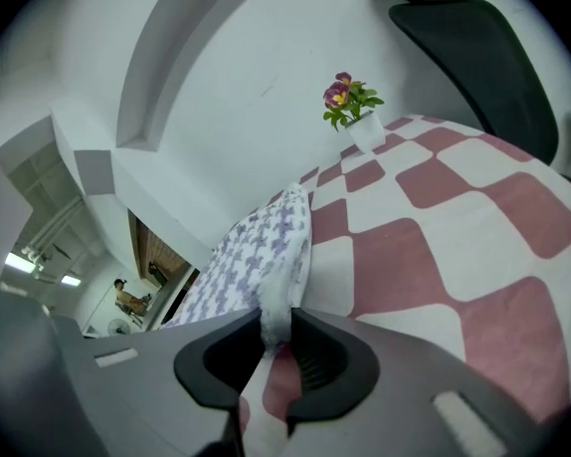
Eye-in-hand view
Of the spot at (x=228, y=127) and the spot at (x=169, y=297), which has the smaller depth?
Going with the spot at (x=228, y=127).

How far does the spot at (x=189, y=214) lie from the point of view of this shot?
Close to 0.70 meters.

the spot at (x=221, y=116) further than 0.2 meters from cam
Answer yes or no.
Yes

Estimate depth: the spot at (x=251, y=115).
Estimated at 0.42 meters.

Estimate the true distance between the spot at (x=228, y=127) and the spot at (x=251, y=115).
Estimated: 0.09 meters.

